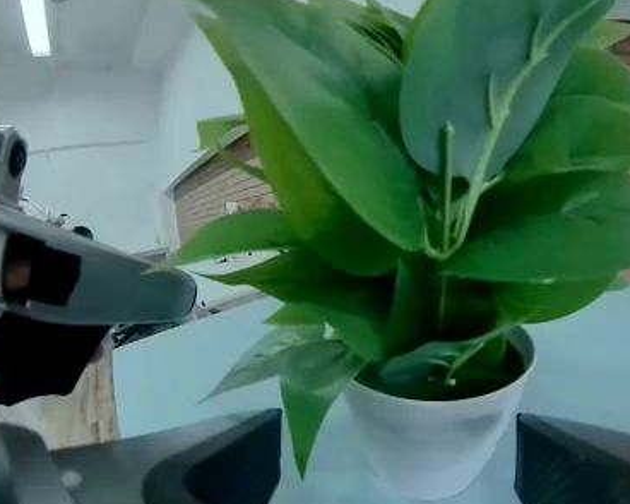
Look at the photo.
Is the small white pot near column 430, row 432 or is the spot at pixel column 588, row 391 the farther one from the camera? Answer in a sentence. Of the small white pot near column 430, row 432 and the spot at pixel column 588, row 391, the one farther from the camera is the spot at pixel column 588, row 391.
What depth would a depth sensor at the camera report for the spot at pixel column 605, row 372? Answer in a sentence. The spot at pixel column 605, row 372 has a depth from the camera of 12.9 centimetres.
How far is the small white pot near column 430, row 432 from the spot at pixel column 269, row 302? Reply in plain English. Straight-line distance, the small white pot near column 430, row 432 to the spot at pixel column 269, row 302: 45.4 centimetres.
